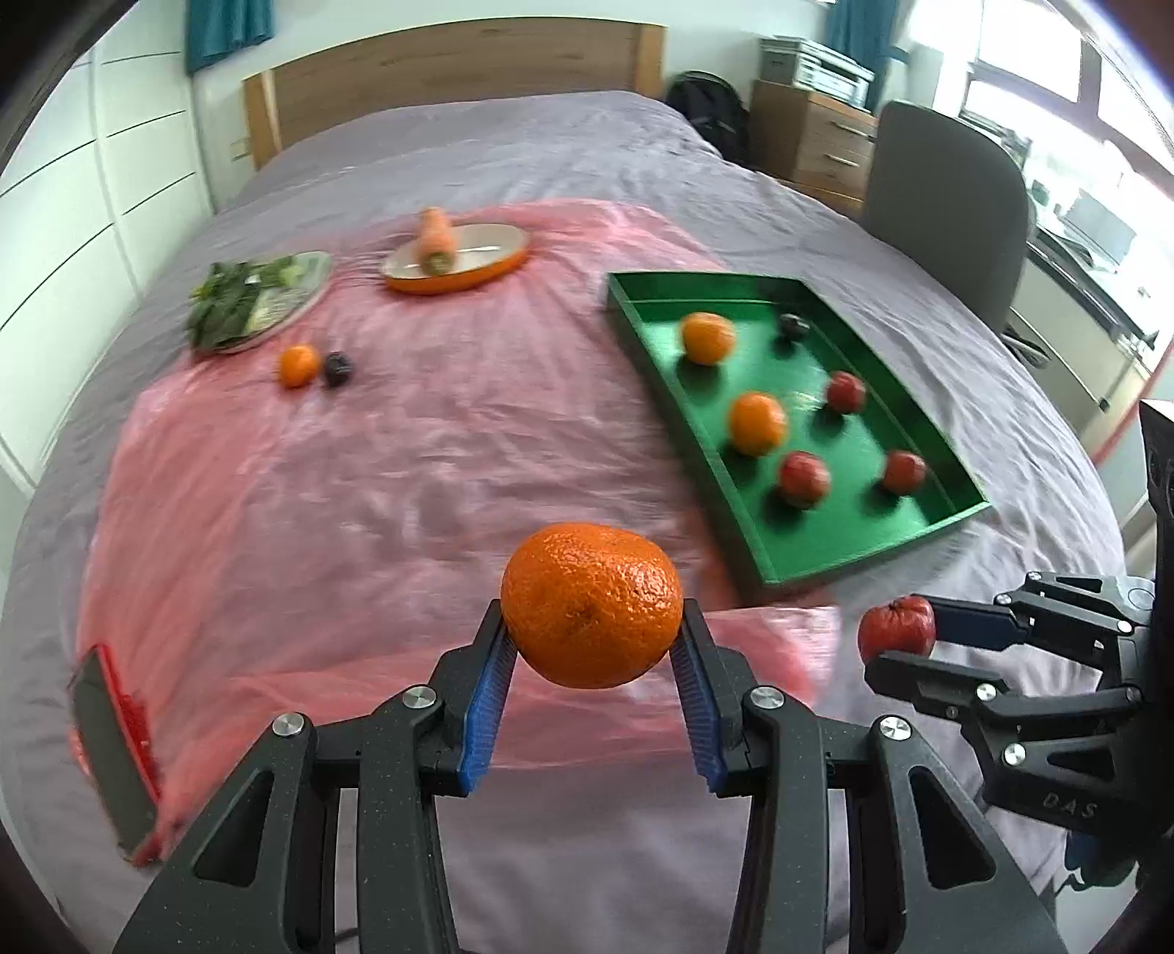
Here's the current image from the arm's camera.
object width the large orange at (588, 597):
4.1 cm
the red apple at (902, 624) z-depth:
12.4 cm
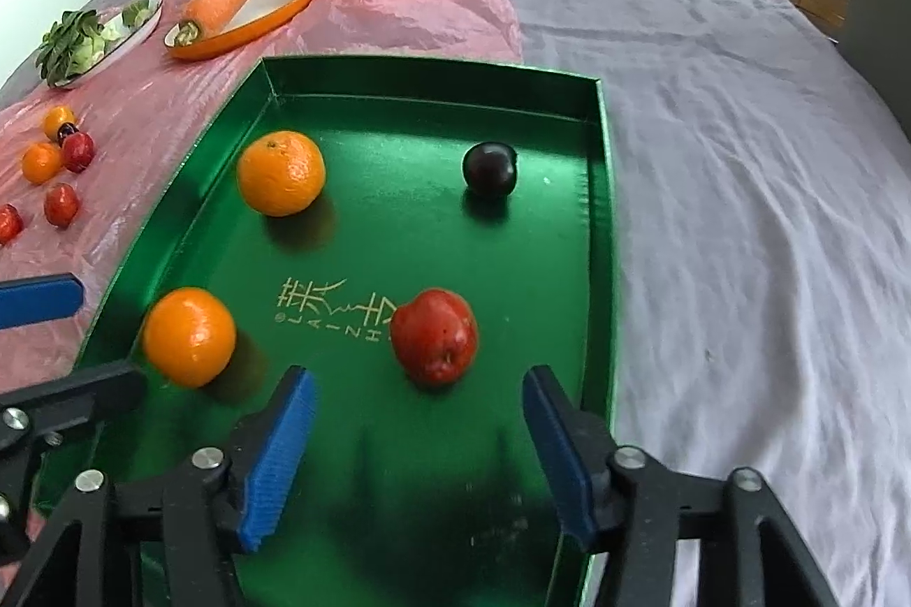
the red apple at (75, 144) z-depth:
26.8 cm
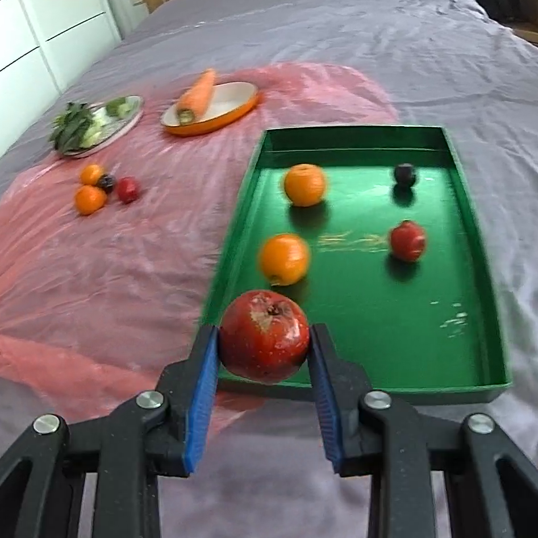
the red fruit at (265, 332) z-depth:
10.6 cm
